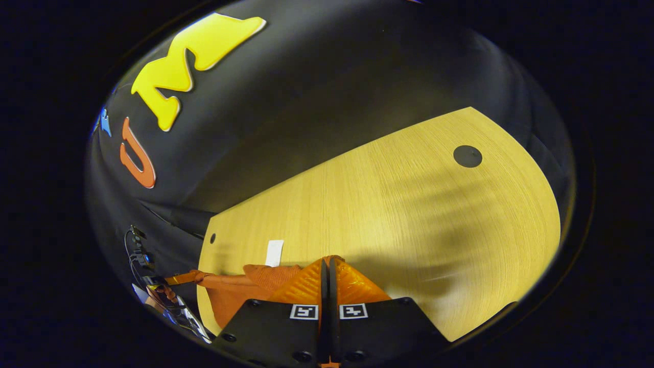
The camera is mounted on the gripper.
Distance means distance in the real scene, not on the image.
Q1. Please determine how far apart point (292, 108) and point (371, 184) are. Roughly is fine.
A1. Best guess: 0.21m.

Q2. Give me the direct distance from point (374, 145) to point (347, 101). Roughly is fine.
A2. approx 0.13m

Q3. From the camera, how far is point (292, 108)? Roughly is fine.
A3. 0.25m from the camera.

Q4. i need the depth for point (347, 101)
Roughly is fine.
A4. About 0.25m from the camera.

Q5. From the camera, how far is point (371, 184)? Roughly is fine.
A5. I'd say 0.29m.

